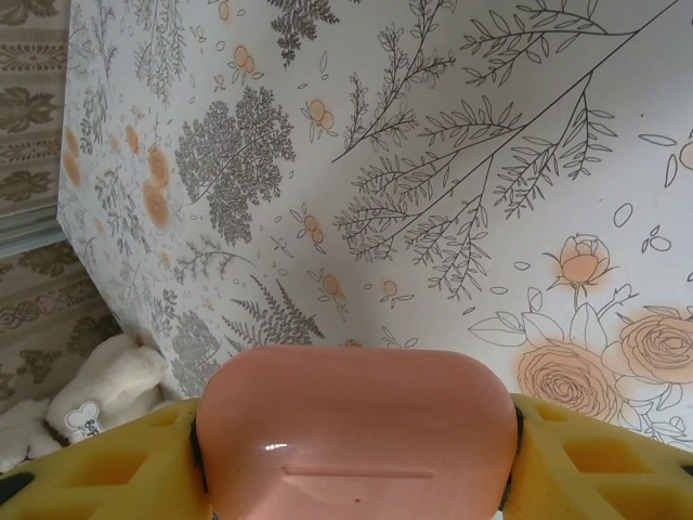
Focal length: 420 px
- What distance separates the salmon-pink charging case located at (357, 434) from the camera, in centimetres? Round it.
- Measured from the camera, the salmon-pink charging case located at (357, 434) is 7 centimetres away.
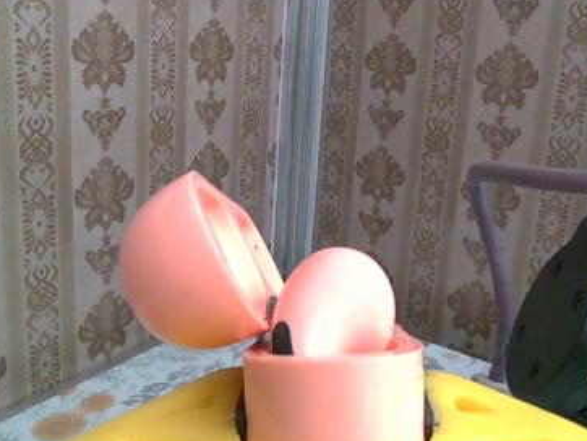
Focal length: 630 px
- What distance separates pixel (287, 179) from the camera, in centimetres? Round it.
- Measured from the camera, pixel (287, 179) is 83 centimetres away.
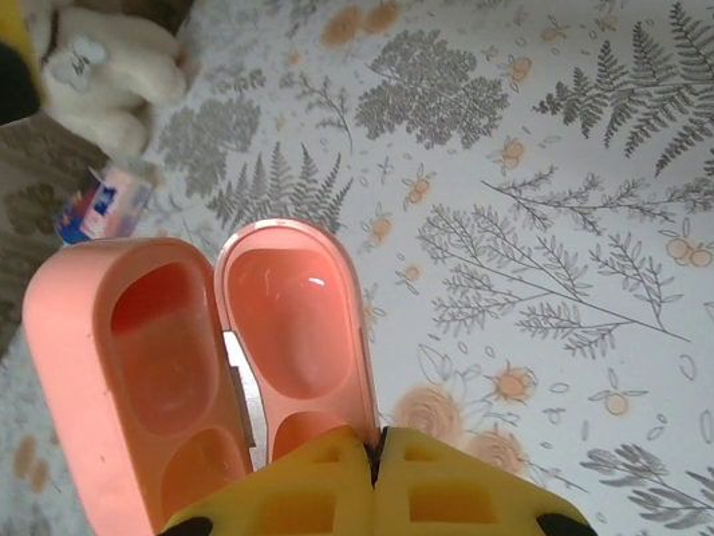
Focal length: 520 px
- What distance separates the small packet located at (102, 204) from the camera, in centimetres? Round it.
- Measured from the camera, the small packet located at (102, 204) is 52 centimetres away.
